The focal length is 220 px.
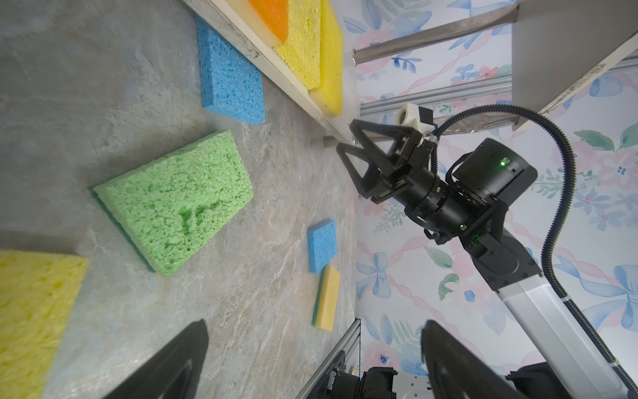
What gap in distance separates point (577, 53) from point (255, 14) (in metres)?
0.318

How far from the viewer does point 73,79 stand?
13.3 centimetres

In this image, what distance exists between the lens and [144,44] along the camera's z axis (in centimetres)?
16.7

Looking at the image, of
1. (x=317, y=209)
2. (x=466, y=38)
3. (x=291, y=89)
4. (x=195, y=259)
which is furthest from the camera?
(x=466, y=38)

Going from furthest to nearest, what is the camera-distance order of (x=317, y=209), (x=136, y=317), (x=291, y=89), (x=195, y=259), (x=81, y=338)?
(x=317, y=209), (x=291, y=89), (x=195, y=259), (x=136, y=317), (x=81, y=338)

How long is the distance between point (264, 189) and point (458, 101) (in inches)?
30.35

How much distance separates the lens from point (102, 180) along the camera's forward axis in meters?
0.145

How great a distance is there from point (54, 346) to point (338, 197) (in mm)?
516

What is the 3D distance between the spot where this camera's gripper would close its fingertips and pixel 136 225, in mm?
132

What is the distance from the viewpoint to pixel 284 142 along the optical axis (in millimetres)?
343

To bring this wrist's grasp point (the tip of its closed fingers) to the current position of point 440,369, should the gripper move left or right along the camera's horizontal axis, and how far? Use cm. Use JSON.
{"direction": "right", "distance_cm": 4.6}

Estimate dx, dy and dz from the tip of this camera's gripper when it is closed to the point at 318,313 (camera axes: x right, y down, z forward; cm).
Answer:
(0.9, 14.4, 33.8)

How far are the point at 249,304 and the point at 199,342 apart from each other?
0.645 feet

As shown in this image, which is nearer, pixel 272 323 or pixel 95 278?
pixel 95 278

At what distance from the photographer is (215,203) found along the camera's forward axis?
0.205m

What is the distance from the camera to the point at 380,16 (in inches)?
20.66

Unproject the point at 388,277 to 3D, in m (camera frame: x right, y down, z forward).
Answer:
(0.257, 0.233, 0.765)

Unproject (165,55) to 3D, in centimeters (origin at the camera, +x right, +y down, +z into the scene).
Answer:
(-12.0, -11.4, 18.2)

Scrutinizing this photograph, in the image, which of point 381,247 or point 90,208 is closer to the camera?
point 90,208

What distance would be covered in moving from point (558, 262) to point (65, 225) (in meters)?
0.926

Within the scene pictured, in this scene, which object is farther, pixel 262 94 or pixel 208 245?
pixel 262 94

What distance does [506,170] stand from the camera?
0.264m

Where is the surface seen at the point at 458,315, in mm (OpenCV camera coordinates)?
(433, 309, 667)

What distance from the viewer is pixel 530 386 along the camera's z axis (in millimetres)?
343

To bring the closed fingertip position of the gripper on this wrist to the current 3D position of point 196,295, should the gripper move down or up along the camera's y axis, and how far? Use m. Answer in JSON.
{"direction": "down", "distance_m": 0.027}

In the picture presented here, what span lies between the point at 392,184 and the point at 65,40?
30.3 cm

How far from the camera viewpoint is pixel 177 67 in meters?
0.191
